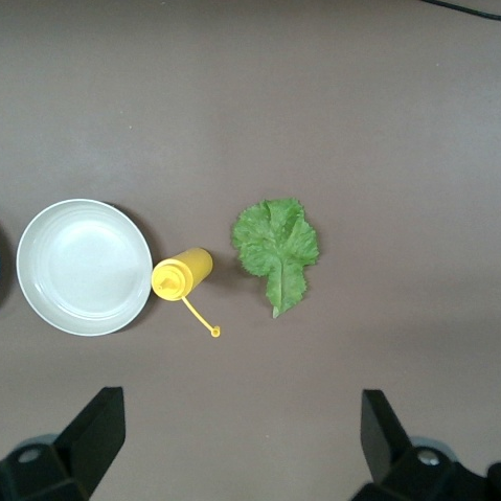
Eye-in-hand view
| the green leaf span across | 10.8cm |
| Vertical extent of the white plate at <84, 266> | 2.2cm |
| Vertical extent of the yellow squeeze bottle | 15.3cm |
